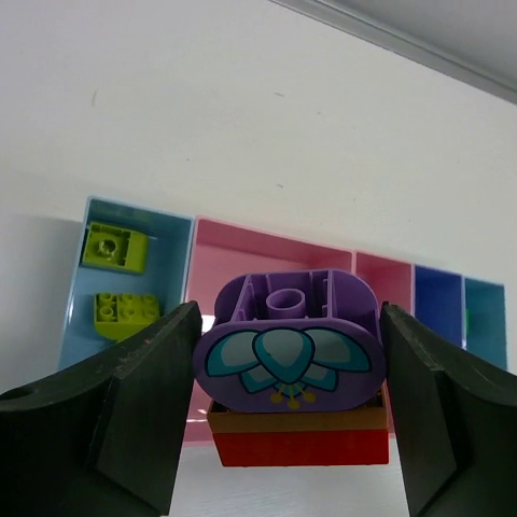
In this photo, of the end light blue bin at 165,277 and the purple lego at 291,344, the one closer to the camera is the purple lego.
